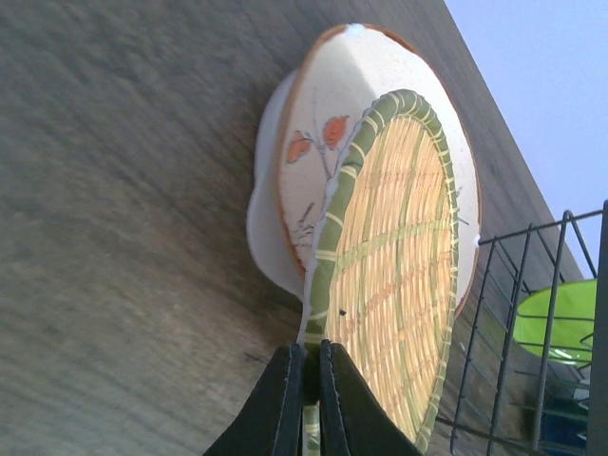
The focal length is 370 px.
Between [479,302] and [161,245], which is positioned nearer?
[161,245]

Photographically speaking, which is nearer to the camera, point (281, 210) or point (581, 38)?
point (281, 210)

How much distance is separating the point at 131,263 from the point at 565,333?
0.405 m

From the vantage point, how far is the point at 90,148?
0.157 metres

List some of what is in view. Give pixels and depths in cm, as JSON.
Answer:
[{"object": "beige patterned plate", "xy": [328, 142], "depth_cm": 20.9}, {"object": "tan woven-look plate", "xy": [399, 275], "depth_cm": 19.1}]

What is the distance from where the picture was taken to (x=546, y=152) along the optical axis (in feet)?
1.605

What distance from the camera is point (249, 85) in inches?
8.50

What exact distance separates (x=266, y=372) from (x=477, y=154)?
15.78 inches

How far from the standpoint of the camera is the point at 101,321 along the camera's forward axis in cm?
15.2

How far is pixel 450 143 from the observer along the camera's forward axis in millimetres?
285

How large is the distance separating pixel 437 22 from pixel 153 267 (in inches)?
14.93

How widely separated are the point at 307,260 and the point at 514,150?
16.76 inches

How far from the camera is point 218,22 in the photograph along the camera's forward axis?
0.206 m

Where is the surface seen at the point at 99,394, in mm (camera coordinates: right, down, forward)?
(-84, 66, 148)

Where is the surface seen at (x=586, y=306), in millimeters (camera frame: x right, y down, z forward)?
(258, 69, 340)

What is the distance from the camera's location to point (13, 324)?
0.438ft

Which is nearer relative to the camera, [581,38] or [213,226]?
[213,226]

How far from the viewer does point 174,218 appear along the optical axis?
0.581 ft
